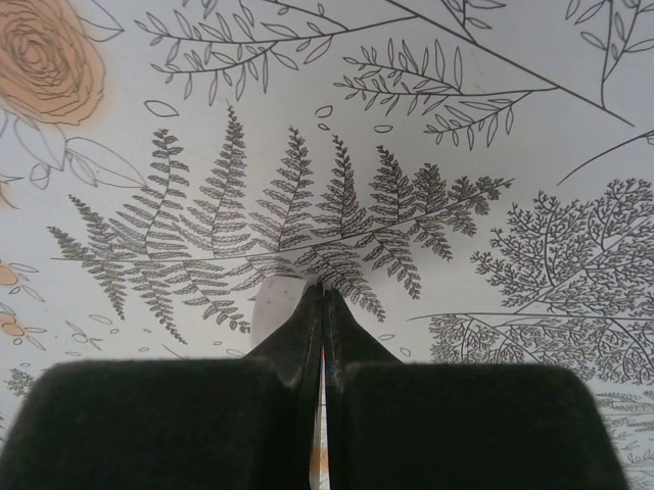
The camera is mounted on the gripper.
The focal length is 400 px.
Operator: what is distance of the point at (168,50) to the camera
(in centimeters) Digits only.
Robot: 10.3
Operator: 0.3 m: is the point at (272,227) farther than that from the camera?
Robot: No
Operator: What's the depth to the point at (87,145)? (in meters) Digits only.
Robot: 0.122
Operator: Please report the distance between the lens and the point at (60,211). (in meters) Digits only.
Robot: 0.139
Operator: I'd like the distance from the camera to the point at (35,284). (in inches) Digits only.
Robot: 6.4
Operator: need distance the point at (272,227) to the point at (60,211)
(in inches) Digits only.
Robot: 3.0
